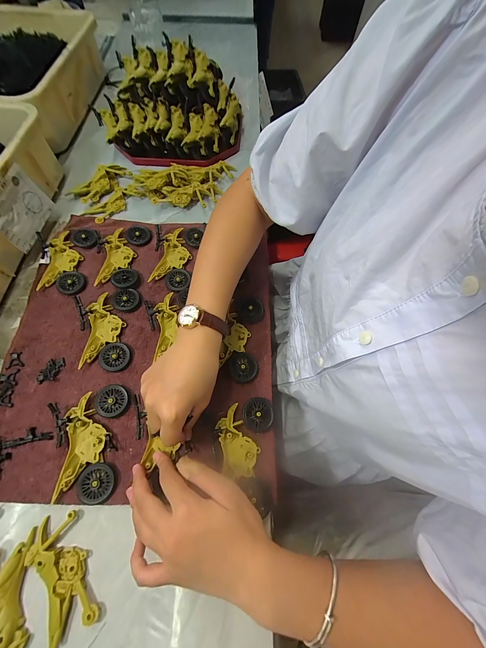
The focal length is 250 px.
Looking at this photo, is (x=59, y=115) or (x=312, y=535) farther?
(x=59, y=115)

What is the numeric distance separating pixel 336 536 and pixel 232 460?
0.212m

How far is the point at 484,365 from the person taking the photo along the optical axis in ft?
0.469

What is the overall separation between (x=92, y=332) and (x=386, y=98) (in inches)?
14.69

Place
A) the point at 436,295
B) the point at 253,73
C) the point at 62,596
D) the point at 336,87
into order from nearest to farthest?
the point at 436,295, the point at 336,87, the point at 62,596, the point at 253,73

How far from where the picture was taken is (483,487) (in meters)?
0.161

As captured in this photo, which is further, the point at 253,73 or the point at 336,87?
the point at 253,73

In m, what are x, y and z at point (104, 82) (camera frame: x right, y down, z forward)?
(-0.314, -0.547, 0.565)

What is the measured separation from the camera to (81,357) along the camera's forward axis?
12.24 inches

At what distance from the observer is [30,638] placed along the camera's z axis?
221 millimetres

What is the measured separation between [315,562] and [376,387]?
6.09 inches

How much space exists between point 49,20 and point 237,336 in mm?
730

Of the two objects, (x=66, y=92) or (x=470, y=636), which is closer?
(x=470, y=636)

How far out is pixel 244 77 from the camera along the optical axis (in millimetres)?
687

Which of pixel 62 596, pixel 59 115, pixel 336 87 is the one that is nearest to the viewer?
pixel 336 87

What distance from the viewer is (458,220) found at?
5.75 inches

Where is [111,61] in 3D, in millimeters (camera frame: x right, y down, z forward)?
(-305, -609, 580)

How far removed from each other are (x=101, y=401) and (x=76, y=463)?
6.5cm

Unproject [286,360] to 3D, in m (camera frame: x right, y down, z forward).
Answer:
(0.065, 0.053, 0.368)

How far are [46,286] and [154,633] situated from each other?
1.344 ft

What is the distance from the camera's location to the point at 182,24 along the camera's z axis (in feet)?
2.400

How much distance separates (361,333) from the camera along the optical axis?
0.684ft

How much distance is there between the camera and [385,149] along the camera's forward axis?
0.191 m
